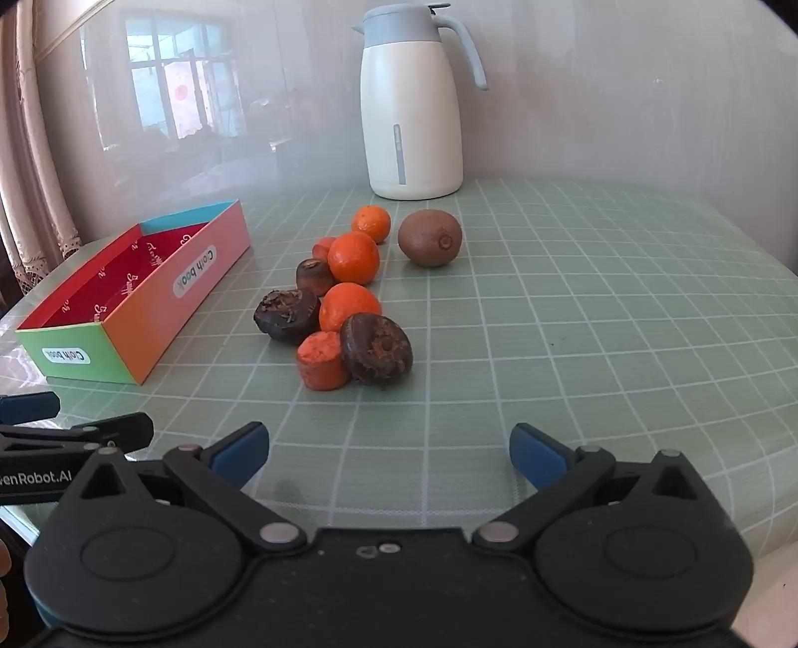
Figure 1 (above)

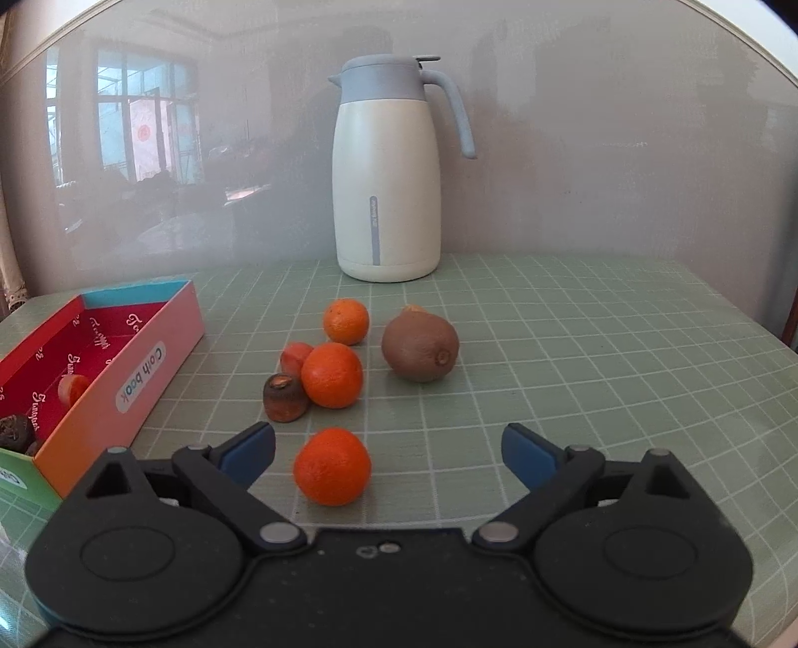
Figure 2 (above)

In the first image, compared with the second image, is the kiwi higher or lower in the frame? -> higher
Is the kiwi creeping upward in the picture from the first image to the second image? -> no
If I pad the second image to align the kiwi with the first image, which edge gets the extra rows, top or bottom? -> bottom
